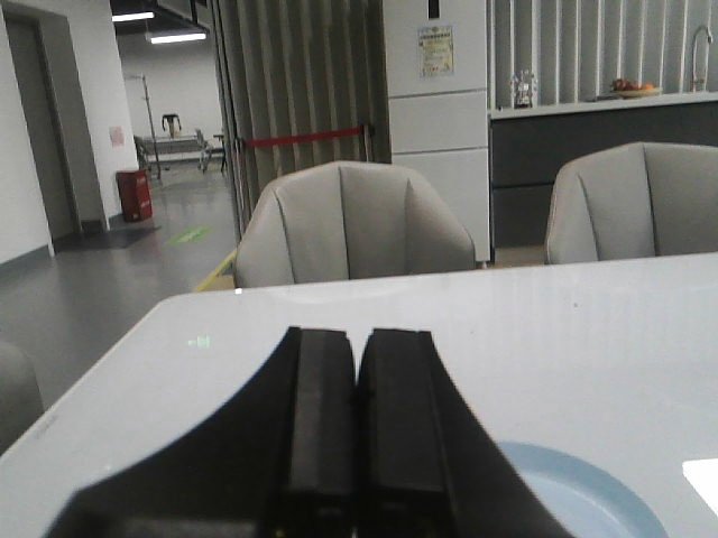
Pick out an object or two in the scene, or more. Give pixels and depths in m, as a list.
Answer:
- plate [596,494]: 0.390 m

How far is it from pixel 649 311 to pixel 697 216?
47.8 centimetres

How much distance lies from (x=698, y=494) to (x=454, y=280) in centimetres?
51.8

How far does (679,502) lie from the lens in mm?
377

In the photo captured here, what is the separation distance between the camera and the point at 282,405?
8.7cm

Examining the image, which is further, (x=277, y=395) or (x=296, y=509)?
(x=277, y=395)

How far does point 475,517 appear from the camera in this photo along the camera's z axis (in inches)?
2.61

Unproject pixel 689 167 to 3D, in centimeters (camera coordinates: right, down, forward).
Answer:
(63.8, -14.9, 107.5)

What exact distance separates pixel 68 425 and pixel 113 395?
0.199 ft

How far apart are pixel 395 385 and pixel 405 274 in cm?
108.6

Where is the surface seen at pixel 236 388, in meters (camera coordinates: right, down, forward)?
(-0.133, 0.155, 0.592)

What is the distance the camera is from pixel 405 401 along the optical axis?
0.291ft

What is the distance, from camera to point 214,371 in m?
0.636

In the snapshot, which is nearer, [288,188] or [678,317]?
[678,317]

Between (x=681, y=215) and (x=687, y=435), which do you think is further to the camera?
(x=681, y=215)

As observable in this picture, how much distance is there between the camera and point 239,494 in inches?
2.56

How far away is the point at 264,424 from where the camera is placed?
0.266ft

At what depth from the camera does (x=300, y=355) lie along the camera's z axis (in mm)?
104
